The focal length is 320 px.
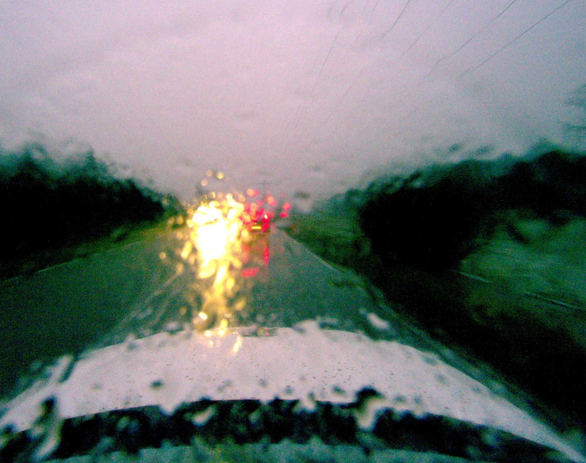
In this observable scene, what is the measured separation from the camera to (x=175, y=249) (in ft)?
38.6

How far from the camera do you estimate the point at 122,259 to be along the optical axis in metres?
9.39

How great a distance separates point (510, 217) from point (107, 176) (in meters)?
31.9

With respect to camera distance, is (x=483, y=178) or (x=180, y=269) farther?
(x=483, y=178)

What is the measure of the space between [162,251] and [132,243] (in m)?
4.26

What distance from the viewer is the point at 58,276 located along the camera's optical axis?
704 cm

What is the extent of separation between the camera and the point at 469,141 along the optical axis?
874 centimetres

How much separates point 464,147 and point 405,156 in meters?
2.57

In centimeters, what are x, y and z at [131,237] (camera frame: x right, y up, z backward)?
(-970, -36, -1778)

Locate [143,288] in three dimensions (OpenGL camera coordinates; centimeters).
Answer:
(-301, -113, -603)

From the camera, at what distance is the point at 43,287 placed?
19.6 feet

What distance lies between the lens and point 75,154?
1771 centimetres

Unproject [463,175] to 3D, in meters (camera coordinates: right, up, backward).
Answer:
(4.68, 1.58, -9.56)

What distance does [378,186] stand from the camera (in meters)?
12.6

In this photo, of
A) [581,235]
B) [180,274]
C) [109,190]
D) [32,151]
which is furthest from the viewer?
[581,235]

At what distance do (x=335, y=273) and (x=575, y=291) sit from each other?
14803mm

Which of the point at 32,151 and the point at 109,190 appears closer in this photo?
the point at 32,151

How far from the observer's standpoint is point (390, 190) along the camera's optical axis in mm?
10934

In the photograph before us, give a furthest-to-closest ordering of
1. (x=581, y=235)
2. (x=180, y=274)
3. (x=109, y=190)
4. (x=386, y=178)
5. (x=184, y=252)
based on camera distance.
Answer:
(x=581, y=235), (x=109, y=190), (x=386, y=178), (x=184, y=252), (x=180, y=274)

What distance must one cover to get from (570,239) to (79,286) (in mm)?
45836

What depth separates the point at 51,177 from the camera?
14171 mm

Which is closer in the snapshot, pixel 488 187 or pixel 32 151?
pixel 488 187

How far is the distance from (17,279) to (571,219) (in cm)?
7328
